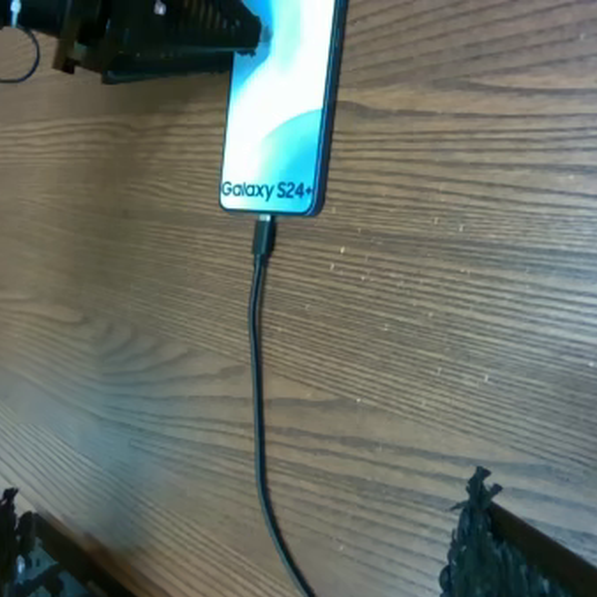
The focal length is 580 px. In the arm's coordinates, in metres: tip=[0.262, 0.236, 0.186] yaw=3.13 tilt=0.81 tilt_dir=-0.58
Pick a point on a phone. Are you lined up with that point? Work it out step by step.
Phone: pixel (285, 78)
Where the gripper would land if lowered straight down: (548, 391)
Offset right in the image ≈ -0.135 m
Offset up in the image ≈ 0.162 m
Image right, in the arm's axes = (cos(yaw), sin(yaw)) = (cos(3.13), sin(3.13)) = (-1.000, 0.012)
Image up, in the arm's axes = (-sin(yaw), cos(yaw)) = (-0.012, -1.000)
Move = offset right × image right + offset up × image up = -0.135 × (-1.000, 0.012) + 0.162 × (-0.012, -1.000) = (0.133, -0.164) m
Goal = tip + move = (0.262, 0.236) + (0.133, -0.164) = (0.395, 0.072) m
Length of the move = √(0.133² + (-0.164)²) = 0.211 m
Lined up (within 0.02 m)? 0.211 ≥ 0.02, so no
